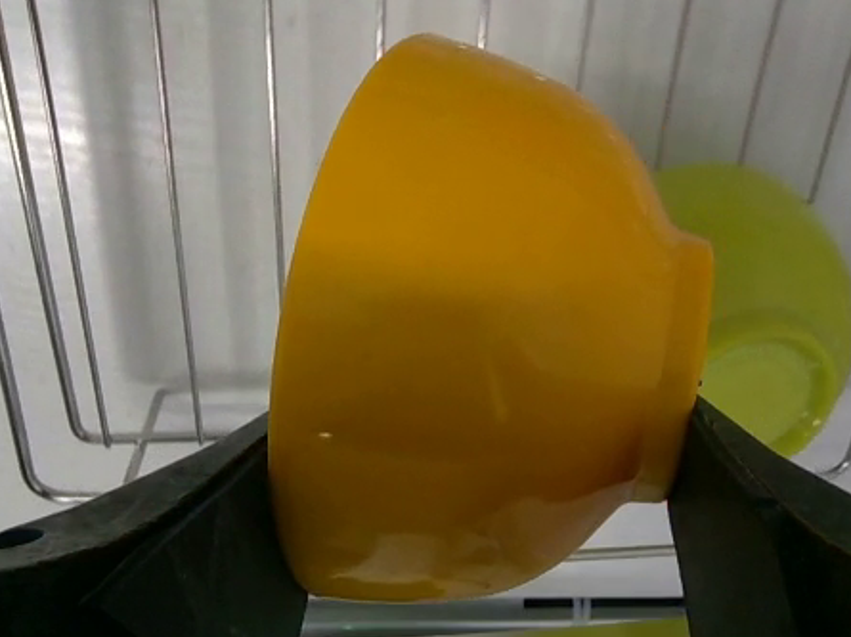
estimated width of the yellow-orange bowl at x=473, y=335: 65 millimetres
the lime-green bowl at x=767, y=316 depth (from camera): 218 millimetres
